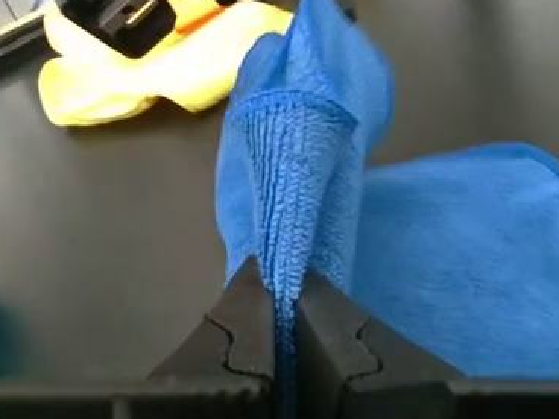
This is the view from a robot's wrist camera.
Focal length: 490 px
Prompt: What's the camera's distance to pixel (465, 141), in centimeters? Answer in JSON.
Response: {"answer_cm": 23.1}

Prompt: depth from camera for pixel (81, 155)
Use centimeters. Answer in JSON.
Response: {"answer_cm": 33.5}

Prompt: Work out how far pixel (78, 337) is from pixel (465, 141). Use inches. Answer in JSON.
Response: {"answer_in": 7.9}

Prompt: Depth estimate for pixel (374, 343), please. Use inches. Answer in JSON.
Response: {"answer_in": 2.7}

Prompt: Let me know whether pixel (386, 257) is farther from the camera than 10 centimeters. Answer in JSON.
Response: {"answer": true}

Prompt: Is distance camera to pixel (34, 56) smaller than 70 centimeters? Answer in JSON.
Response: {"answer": true}

